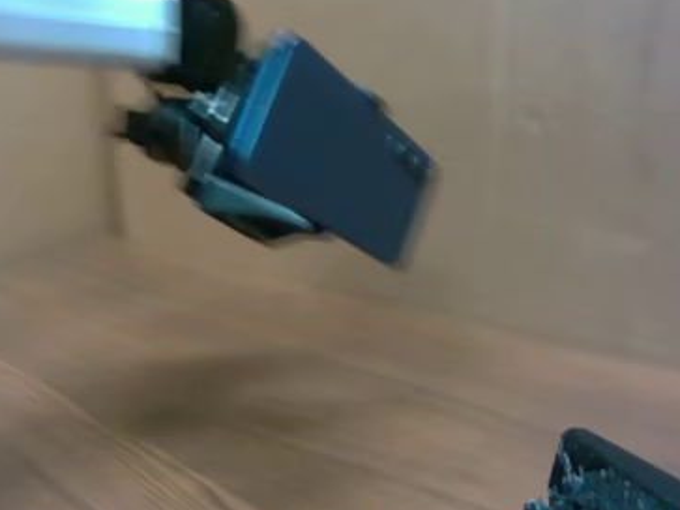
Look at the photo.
Which is farther away in this picture, pixel (x=253, y=317) or pixel (x=553, y=109)? Answer: pixel (x=253, y=317)
How far away from the viewer does pixel (x=585, y=94) sit, in cm? Digits only. Answer: 59.2
From the camera, how far is pixel (x=182, y=233), in cm? Digits only. Answer: 100.4
What's the distance to pixel (x=216, y=351) from the camera position, in cm? Digits only. Answer: 65.3
Give me the depth of pixel (x=643, y=53). (in cm) Digits only. Answer: 55.8
Does pixel (x=38, y=137) lie beyond 180 cm of the camera? Return a boolean. Answer: False
